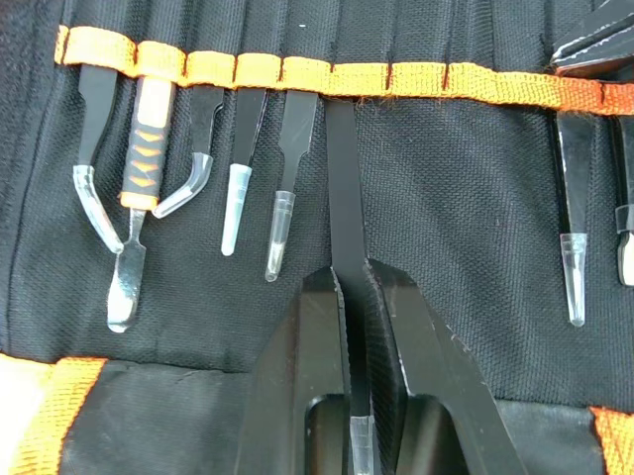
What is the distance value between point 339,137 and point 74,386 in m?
0.097

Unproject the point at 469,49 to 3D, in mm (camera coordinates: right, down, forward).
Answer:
(44, -55, 113)

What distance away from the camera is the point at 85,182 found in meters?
0.104

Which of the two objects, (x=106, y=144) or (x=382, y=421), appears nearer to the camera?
(x=382, y=421)

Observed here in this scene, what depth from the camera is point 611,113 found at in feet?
0.364

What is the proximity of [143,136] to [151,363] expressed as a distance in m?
0.063

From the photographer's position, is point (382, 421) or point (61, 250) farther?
point (61, 250)

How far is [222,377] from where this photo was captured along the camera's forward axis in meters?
0.102

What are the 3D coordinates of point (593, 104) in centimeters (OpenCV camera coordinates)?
(8.0, -3.8, 11.1)

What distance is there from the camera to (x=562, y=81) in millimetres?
112

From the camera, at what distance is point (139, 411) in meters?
0.098

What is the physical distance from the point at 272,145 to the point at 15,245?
73 mm

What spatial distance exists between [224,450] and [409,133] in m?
0.098

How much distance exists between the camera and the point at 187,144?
0.368 feet

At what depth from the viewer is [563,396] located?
4.07 inches

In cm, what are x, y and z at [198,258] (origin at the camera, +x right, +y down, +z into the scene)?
(-3.3, 0.6, 10.8)

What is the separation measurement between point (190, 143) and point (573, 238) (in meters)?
0.112

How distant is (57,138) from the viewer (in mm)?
106

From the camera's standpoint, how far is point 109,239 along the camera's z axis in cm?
10.5

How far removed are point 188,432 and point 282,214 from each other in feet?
0.201
